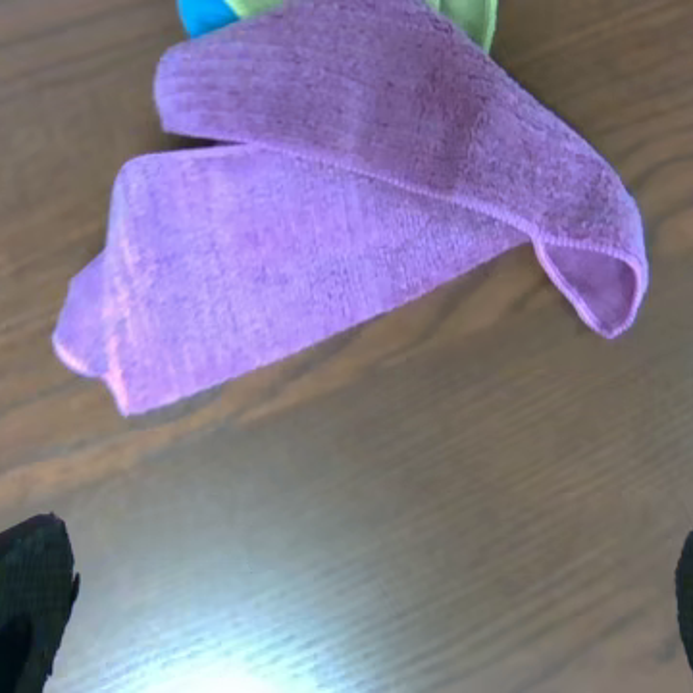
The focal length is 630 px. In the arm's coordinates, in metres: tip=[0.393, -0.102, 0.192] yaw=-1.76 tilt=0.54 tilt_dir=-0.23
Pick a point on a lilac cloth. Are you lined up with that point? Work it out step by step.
Lilac cloth: at (403, 170)
Spot straight below the gripper: (360, 465)
Offset right in the image: about 0.018 m
Offset up in the image: about 0.132 m
Image right, in the arm's axes = (cos(yaw), sin(yaw)) = (cos(-1.76), sin(-1.76)) = (-0.188, -0.982)
Image up, in the arm's axes = (-sin(yaw), cos(yaw)) = (0.982, -0.188)
Move = offset right * image right + offset up * image up = 0.018 * (-0.188, -0.982) + 0.132 * (0.982, -0.188) = (0.126, -0.042) m
Target = tip + move = (0.393, -0.102) + (0.126, -0.042) = (0.519, -0.144) m
Length of the move = sqrt(0.126^2 + (-0.042)^2) = 0.133 m
Lined up (within 0.02 m)? 0.133 >= 0.02, so no
